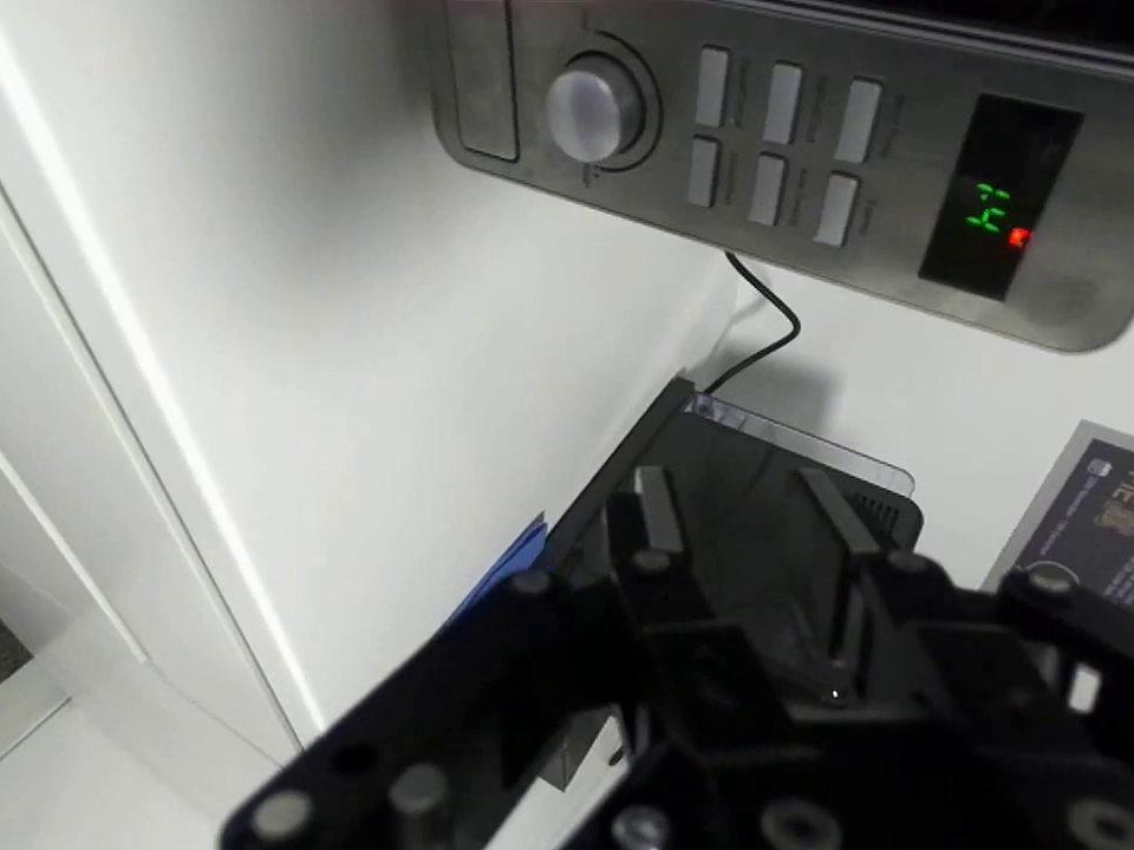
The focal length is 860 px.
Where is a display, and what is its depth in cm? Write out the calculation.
Pixel: (1017, 139)
Edges: (968, 290), (1031, 104)
Apparent size = √((1031 - 968)² + (290 - 104)²) = 196 px
Actual size ≈ 5.2 cm
Distance = focal length · actual size / apparent size = 860 · 5.2 / 196 = 22.8 cm
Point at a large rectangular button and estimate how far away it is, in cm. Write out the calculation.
Pixel: (787, 72)
Edges: (777, 142), (788, 63)
Apparent size = √((788 - 777)² + (142 - 63)²) = 80 px
Actual size ≈ 2.0 cm
Distance = focal length · actual size / apparent size = 860 · 2.0 / 80 = 21.5 cm
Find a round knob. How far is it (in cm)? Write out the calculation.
Pixel: (592, 92)
Edges: (568, 66), (619, 151)
Apparent size = √((619 - 568)² + (151 - 66)²) = 99 px
Actual size ≈ 2.9 cm
Distance = focal length · actual size / apparent size = 860 · 2.9 / 99 = 25.2 cm
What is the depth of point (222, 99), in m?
0.247
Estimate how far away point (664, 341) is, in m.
0.636
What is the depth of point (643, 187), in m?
0.279
